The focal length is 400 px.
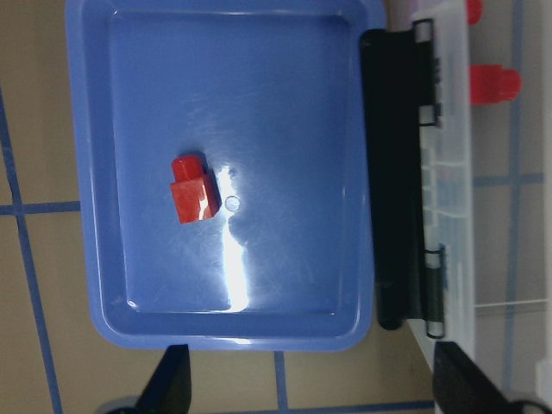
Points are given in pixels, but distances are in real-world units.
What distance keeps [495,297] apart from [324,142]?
0.231m

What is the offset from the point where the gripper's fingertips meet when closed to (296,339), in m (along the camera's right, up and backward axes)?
(0.005, -0.068, -0.224)

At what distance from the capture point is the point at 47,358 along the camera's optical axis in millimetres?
415

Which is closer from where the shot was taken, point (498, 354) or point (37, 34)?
point (37, 34)

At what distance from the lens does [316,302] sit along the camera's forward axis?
0.400 meters

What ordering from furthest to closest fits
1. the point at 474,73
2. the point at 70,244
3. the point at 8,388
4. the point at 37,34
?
1. the point at 8,388
2. the point at 70,244
3. the point at 37,34
4. the point at 474,73

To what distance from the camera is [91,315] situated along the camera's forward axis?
1.230ft

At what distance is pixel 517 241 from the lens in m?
0.388

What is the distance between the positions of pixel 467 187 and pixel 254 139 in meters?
0.209

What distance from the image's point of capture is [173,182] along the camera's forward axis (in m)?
0.353

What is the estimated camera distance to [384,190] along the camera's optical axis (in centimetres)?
23.2

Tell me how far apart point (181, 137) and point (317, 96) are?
0.131 m

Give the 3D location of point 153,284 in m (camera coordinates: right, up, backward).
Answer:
(-0.125, -0.075, -0.398)

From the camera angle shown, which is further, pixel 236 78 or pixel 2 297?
pixel 2 297

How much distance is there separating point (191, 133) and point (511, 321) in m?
0.368

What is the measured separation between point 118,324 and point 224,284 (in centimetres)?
10.7

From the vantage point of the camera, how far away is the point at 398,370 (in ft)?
1.372

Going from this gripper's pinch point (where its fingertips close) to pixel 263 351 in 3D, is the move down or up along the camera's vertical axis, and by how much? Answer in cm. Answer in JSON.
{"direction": "down", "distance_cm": 9.0}

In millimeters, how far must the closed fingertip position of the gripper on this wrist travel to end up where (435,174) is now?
118

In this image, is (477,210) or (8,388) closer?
(477,210)

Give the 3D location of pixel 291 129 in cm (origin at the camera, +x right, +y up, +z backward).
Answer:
(1.2, 7.3, -36.8)

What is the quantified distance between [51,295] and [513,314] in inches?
18.34

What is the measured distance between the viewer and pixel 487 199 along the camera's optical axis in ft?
1.246

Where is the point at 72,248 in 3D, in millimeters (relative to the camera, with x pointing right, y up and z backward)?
(-201, -39, -392)

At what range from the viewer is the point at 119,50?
1.166 feet

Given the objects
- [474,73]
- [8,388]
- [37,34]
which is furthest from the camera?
[8,388]

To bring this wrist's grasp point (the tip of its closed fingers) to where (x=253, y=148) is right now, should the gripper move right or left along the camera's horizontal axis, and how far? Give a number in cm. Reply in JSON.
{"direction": "left", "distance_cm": 3.6}
